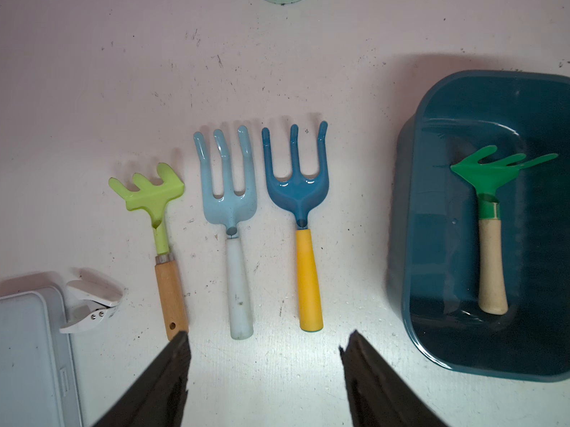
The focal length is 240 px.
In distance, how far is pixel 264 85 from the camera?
0.286m

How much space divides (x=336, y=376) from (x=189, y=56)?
393 millimetres

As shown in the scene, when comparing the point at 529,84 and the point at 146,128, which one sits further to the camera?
the point at 146,128

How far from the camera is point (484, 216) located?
10.74 inches

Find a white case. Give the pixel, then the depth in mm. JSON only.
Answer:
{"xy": [21, 355], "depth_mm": 238}

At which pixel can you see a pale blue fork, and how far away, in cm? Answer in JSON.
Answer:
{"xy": [230, 207], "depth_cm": 27.3}

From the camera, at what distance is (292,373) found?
0.277 metres

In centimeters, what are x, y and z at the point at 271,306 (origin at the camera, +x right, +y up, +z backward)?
(-1.7, -10.0, -27.8)

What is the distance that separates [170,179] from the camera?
26.2cm

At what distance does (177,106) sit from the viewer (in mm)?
281

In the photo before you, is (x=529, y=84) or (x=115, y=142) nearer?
(x=529, y=84)

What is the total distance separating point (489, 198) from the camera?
278mm

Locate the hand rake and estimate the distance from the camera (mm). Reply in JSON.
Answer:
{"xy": [489, 259], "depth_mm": 267}

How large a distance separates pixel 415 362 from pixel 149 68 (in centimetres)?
44.8

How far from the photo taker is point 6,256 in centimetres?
26.9

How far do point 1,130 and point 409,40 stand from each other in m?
0.512

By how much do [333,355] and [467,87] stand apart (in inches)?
11.40

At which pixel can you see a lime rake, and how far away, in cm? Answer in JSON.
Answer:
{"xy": [159, 230], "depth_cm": 26.3}

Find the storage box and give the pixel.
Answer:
(406,259)

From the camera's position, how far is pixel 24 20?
279 millimetres

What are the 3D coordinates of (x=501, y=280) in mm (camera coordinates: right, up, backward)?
(218, -63, -265)
